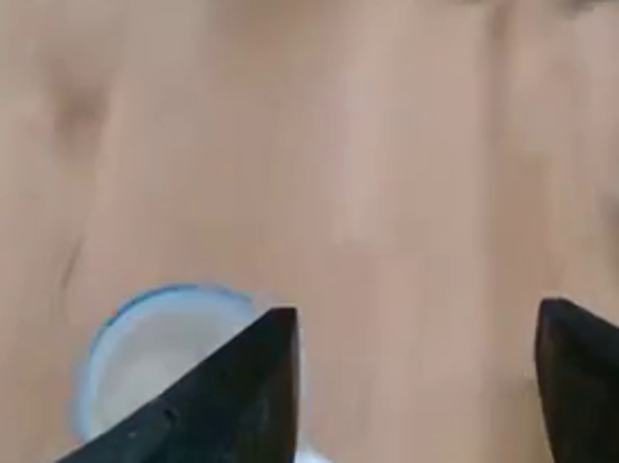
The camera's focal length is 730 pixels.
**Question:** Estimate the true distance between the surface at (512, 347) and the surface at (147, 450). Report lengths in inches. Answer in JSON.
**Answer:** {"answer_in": 16}

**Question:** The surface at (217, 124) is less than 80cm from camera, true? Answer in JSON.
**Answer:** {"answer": true}

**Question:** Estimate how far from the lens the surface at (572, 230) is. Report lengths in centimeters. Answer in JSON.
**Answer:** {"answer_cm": 47}

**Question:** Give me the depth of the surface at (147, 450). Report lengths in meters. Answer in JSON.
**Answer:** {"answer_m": 0.06}

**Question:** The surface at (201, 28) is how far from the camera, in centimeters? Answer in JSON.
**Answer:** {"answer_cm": 44}

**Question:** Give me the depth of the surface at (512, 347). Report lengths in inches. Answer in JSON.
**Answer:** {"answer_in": 17}

